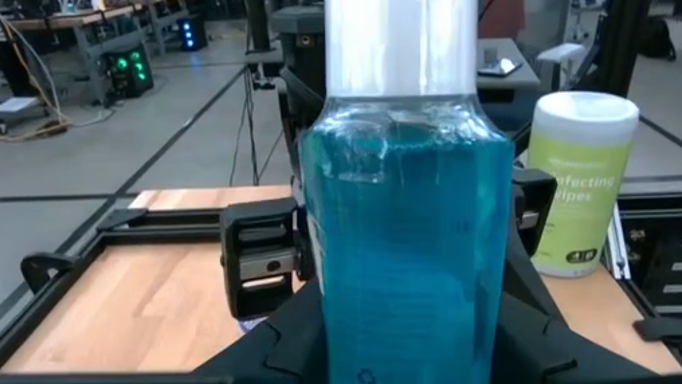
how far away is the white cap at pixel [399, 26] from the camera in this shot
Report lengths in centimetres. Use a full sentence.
In camera coordinates, the white cap at pixel [399, 26] has a depth of 7.1 cm.
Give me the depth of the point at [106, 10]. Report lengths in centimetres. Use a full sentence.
The depth of the point at [106, 10] is 449.7 cm.
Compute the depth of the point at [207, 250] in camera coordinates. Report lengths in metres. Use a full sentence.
The point at [207, 250] sits 0.649 m from the camera.
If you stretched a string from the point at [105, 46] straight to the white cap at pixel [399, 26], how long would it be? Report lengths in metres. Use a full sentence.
As the crow flies, the point at [105, 46] to the white cap at pixel [399, 26] is 5.230 m.
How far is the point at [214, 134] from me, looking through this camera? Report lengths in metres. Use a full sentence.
The point at [214, 134] is at a depth of 3.512 m.
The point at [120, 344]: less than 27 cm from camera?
No.
